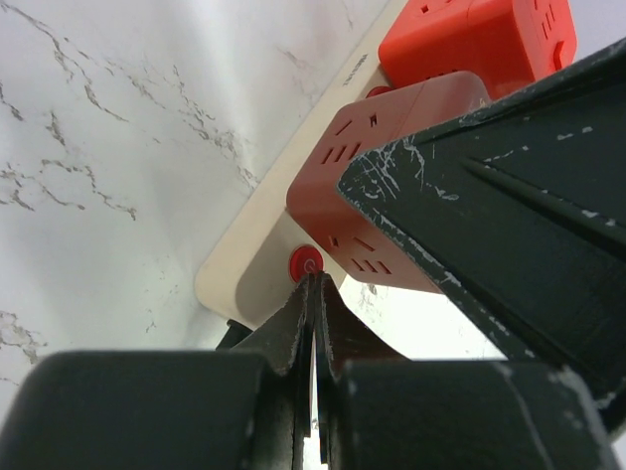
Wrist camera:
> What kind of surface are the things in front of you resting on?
A white marble-patterned surface
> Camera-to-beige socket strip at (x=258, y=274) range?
Approx. 5.4 in.
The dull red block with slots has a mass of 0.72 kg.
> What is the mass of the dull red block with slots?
0.72 kg
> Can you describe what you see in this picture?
Black gripper parts are close to a beige strip with red round spots, with a dull red slotted block and a brighter red block on it, over a white marble-patterned surface.
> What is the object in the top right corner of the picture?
A bright red plastic block
